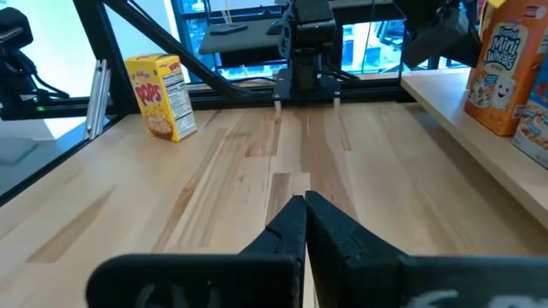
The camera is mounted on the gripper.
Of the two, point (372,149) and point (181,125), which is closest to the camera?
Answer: point (372,149)
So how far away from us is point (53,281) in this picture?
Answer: 22.7cm
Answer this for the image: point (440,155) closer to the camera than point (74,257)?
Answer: no
